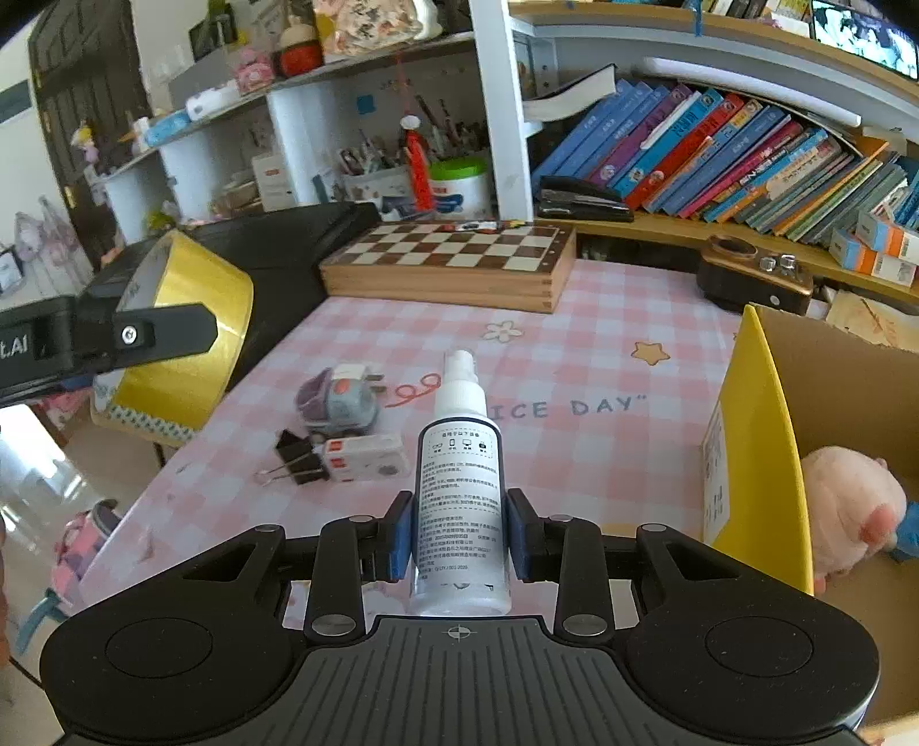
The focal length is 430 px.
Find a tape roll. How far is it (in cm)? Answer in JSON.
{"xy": [167, 400], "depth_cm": 13.2}
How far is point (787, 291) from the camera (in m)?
0.339
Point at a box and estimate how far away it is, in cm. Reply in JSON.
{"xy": [796, 395], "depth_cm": 21.4}
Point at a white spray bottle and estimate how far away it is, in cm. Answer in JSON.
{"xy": [458, 552], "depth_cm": 10.8}
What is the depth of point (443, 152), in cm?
65.5
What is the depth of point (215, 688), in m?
0.038
